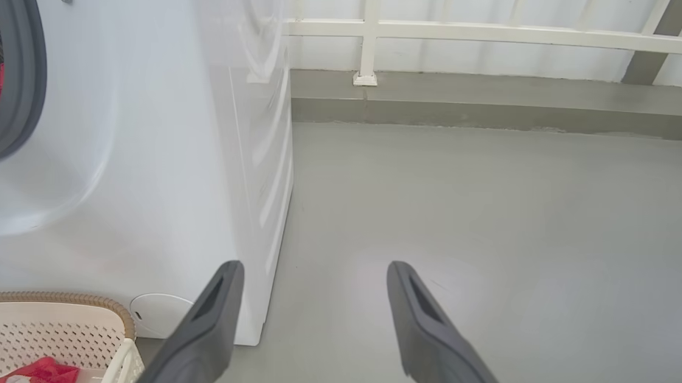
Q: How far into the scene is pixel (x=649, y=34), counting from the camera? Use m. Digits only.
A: 1.170
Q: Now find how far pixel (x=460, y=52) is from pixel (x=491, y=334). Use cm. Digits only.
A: 101.5
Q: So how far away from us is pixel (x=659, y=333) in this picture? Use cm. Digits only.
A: 57.0
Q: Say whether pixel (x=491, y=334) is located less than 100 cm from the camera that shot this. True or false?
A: true
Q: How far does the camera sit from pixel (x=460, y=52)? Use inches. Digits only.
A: 51.1
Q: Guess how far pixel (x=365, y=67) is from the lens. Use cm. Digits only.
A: 119.8
